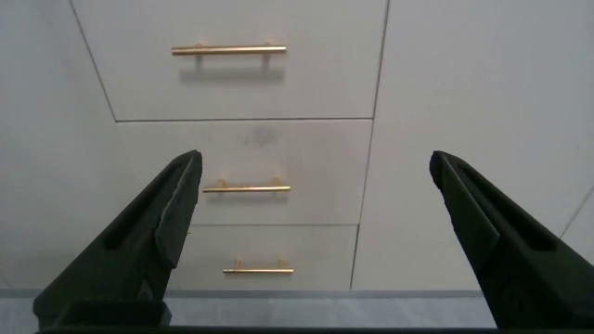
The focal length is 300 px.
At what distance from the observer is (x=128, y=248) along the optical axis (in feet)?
0.27

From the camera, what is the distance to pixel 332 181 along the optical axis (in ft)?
1.81

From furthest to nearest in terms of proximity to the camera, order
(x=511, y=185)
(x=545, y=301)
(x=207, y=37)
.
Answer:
(x=511, y=185) > (x=207, y=37) > (x=545, y=301)

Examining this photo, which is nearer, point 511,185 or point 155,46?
point 155,46

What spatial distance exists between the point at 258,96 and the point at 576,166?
552mm

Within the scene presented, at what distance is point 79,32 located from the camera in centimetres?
39.8

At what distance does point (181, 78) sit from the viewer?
43.6cm

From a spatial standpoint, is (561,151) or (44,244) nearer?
(561,151)

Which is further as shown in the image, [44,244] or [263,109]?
[44,244]

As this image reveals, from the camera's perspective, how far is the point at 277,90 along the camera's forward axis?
449mm

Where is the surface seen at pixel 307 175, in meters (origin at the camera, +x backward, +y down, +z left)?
(-0.544, 0.018, -0.021)

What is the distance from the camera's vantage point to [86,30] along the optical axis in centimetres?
39.6

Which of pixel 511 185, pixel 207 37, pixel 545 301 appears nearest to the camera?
pixel 545 301

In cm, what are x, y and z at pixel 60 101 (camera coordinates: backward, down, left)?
(-45.6, -9.8, 35.6)

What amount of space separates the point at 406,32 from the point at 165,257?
1.366ft

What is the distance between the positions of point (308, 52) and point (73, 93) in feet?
1.16

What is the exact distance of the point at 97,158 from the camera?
0.52 metres

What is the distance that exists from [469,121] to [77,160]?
0.66m

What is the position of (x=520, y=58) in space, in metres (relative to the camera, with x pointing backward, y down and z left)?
(-0.423, -0.151, -0.315)

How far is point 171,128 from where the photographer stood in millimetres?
484

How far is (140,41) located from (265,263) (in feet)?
1.66

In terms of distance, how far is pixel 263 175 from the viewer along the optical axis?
1.779ft

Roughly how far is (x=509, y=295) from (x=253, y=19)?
0.40 meters
